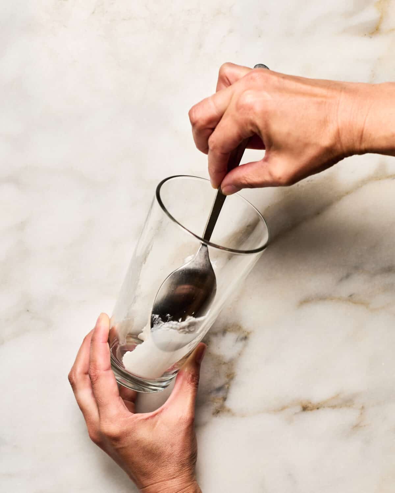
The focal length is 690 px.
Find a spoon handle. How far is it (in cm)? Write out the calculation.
Position in the image: (219, 195)
Edges: (206, 239), (265, 65)
Apparent span = √((265 − 206)² + (239 − 65)²) = 184 px
Actual span ≈ 11.2 cm
Distance = focal length × actual span / apparent span = 690 × 11.2 / 184 = 42.0 cm
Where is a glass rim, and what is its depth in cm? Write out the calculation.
Position in the image: (199, 237)
Edges: (156, 189), (265, 247)
Apparent span = √((265 − 156)² + (247 − 189)²) = 123 px
Actual span ≈ 7.2 cm
Distance = focal length × actual span / apparent span = 690 × 7.2 / 123 = 40.4 cm
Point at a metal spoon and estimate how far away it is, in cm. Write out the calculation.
Position in the image: (198, 270)
Edges: (174, 320), (267, 67)
Apparent span = √((267 − 174)² + (320 − 67)²) = 270 px
Actual span ≈ 16.5 cm
Distance = focal length × actual span / apparent span = 690 × 16.5 / 270 = 42.2 cm
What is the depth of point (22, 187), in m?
0.51
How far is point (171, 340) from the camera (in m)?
0.43
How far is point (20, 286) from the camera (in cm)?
51.3
